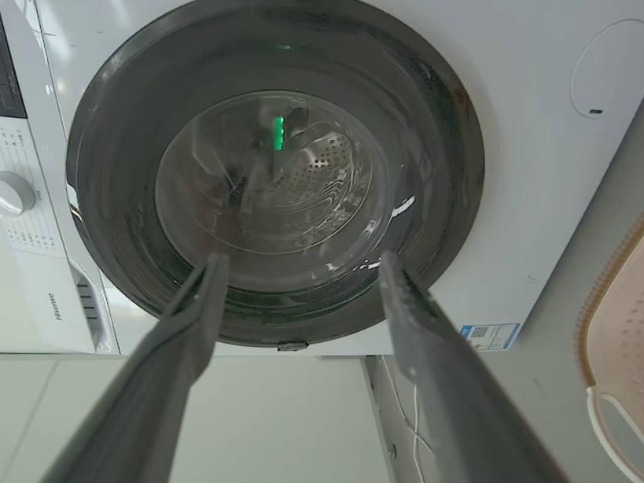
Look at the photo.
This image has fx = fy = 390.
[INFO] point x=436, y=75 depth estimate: 0.395 m.
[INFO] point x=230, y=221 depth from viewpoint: 0.547 m.
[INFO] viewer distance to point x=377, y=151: 0.483 m.
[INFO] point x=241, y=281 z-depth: 0.578 m.
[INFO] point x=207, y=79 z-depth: 0.378 m.
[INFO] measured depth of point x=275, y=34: 0.354 m.
